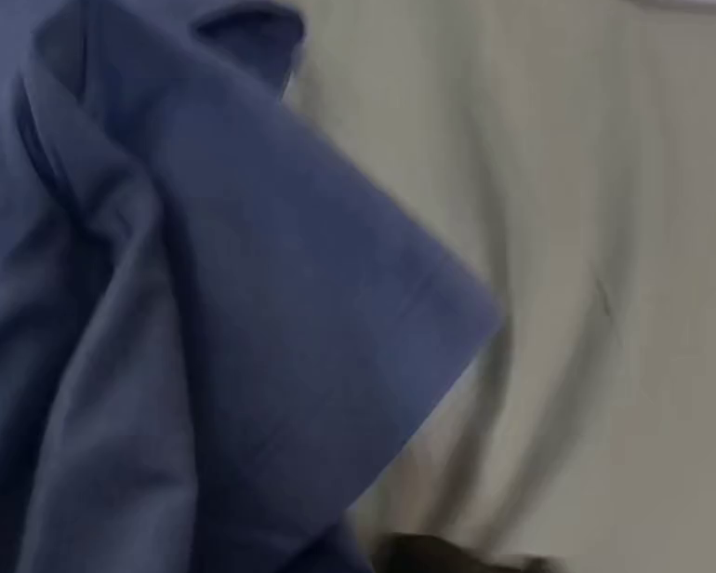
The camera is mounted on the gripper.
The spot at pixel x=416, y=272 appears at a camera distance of 11.8cm.
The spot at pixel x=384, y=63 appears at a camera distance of 14.0cm.
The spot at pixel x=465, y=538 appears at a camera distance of 10.2cm.
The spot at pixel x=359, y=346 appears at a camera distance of 11.4cm.
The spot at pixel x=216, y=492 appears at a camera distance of 10.1cm.
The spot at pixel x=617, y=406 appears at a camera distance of 11.1cm.
